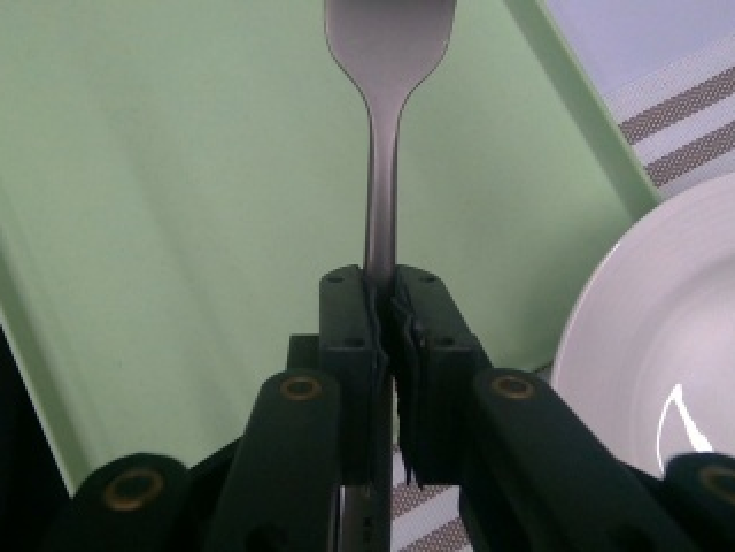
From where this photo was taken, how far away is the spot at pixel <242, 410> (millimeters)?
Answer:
207 millimeters.
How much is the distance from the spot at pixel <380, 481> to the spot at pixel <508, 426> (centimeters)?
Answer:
3.2 centimeters.
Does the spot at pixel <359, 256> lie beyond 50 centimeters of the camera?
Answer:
No.
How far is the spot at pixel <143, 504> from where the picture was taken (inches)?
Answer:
2.0 inches.
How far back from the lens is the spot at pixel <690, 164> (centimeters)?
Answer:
24.0 centimeters.
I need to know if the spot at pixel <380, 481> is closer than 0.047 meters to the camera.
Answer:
No.
